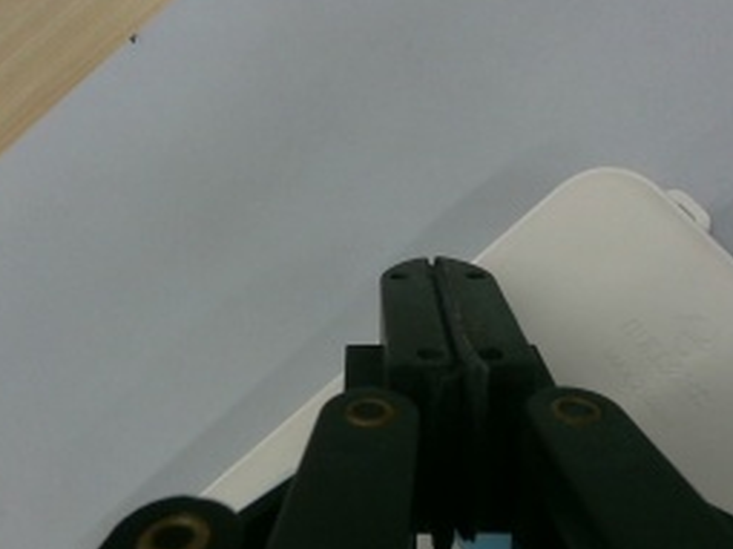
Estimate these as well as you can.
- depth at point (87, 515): 6.6 in
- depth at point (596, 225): 4.4 in
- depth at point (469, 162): 5.9 in
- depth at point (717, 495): 3.8 in
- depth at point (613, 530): 2.1 in
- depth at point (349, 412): 2.8 in
